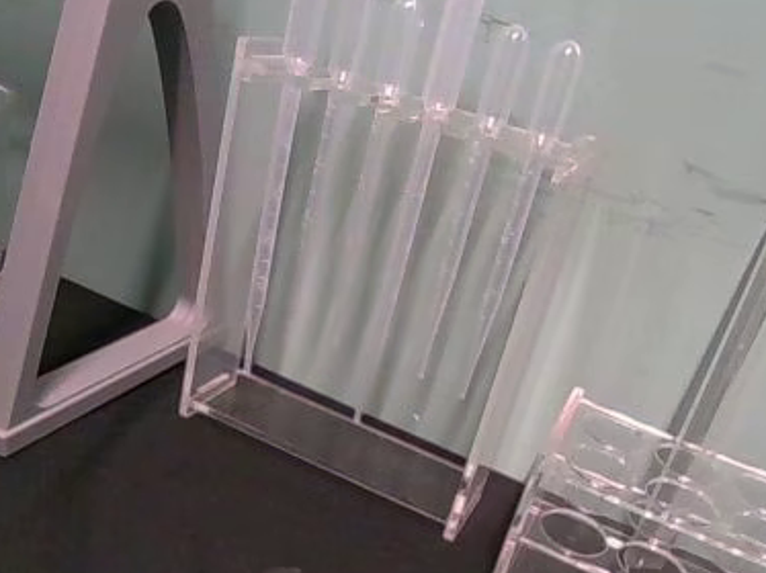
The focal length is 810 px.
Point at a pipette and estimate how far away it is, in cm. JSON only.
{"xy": [551, 101], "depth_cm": 32.3}
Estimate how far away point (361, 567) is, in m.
0.34
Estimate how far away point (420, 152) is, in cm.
38.4
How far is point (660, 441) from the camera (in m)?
0.39
